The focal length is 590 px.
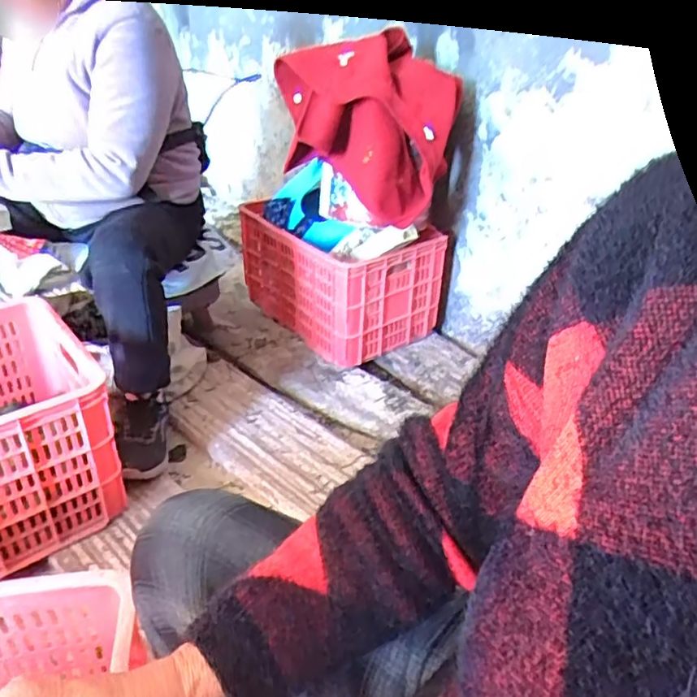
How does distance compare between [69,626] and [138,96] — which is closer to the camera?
[69,626]

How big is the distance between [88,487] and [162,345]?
0.961 feet

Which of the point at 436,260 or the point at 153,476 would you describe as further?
the point at 436,260

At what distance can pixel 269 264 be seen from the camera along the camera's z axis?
168.9 cm

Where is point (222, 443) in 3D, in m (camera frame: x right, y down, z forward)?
(-0.269, 0.203, 1.271)

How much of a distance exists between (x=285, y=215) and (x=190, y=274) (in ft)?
1.124

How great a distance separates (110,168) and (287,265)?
0.580 meters

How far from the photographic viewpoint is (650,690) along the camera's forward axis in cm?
17.5

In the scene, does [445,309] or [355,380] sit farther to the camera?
[445,309]

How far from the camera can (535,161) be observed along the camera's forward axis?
137.4cm

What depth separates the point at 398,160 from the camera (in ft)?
4.311

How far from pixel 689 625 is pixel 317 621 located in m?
0.238

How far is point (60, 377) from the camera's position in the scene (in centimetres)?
123.7

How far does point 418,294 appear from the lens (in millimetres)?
1579

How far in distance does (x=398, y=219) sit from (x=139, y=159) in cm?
55.7

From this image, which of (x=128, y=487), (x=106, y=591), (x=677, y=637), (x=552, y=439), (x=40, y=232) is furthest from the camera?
(x=40, y=232)

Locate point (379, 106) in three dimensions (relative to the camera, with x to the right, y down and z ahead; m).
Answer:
(0.069, -0.532, 1.302)

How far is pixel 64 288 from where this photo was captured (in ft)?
6.334

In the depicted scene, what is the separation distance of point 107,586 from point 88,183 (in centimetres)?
76.0

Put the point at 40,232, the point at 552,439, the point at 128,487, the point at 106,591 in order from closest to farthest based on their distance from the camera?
the point at 552,439 < the point at 106,591 < the point at 128,487 < the point at 40,232

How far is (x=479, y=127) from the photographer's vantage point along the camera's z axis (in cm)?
146.8

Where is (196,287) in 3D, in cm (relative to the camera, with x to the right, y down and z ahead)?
(-35.1, -13.9, 136.8)

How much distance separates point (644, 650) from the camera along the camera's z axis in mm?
184
